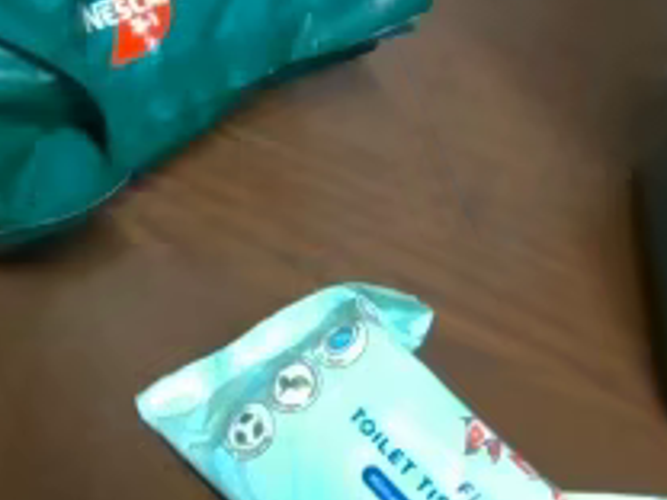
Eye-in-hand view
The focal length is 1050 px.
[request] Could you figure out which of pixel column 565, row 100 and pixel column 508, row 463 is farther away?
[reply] I'd go with pixel column 565, row 100.
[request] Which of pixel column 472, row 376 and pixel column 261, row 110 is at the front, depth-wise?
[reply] Looks like pixel column 472, row 376.
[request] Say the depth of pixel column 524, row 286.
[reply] That's 371 mm.
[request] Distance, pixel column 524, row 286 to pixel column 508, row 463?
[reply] roughly 143 mm
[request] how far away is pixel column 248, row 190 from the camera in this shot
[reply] I'd say 355 mm.
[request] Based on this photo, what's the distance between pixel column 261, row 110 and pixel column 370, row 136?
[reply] That's roughly 43 mm.
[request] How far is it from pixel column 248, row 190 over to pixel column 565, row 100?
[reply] It's about 179 mm.
